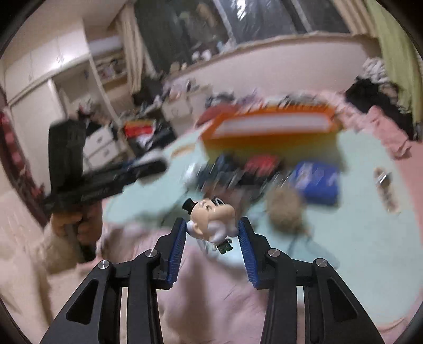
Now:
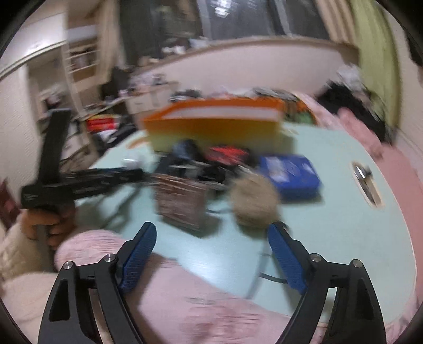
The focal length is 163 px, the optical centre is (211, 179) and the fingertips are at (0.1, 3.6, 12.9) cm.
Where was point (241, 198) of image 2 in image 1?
[273, 206]
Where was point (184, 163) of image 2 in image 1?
[229, 173]
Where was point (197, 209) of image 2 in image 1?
[240, 214]
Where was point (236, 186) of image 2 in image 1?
[271, 195]
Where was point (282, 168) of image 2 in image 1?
[311, 177]
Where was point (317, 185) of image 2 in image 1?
[339, 192]
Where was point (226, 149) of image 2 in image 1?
[264, 161]
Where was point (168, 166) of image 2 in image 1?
[215, 177]
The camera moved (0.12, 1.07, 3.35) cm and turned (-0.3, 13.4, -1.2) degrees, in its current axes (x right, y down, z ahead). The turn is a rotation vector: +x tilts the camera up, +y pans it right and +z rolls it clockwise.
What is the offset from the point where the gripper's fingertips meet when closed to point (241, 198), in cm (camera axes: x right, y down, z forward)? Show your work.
Match in image 1: (273, 206)
Lens distortion: small
With the camera's turn undone = (273, 206) rotated by (0.3, -13.4, 1.2) degrees = (232, 204)
Disparity in x = 232 − 241 = -9 px, too small to triangulate
Estimated depth ≈ 13.5 cm
Right of the camera = (x − centre x) × depth / focal length = (241 − 211) × 13.5 / 163 = 2.5 cm
Down from the camera = (y − centre y) × depth / focal length = (198 − 179) × 13.5 / 163 = 1.6 cm
Offset = (right, down, depth) − fingertips = (2.5, 1.6, 13.5) − (0.1, 3.6, 12.9) = (2.4, -2.0, 0.6) cm
Between the fingers? no
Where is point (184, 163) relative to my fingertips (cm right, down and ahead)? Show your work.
Match in image 1: (229, 173)
Lens distortion: small
With the camera's turn undone = (229, 173) rotated by (0.3, -13.4, 1.2) degrees = (191, 172)
Disparity in y = 172 − 163 = 9 px, too small to triangulate
Estimated depth ≈ 18.0 cm
Right of the camera = (x − centre x) × depth / focal length = (184 − 211) × 18.0 / 163 = -3.0 cm
Down from the camera = (y − centre y) × depth / focal length = (163 − 179) × 18.0 / 163 = -1.8 cm
Offset = (right, down, depth) − fingertips = (-3.0, -1.8, 18.0) − (0.1, 3.6, 12.9) = (-3.1, -5.4, 5.1) cm
Between the fingers? no
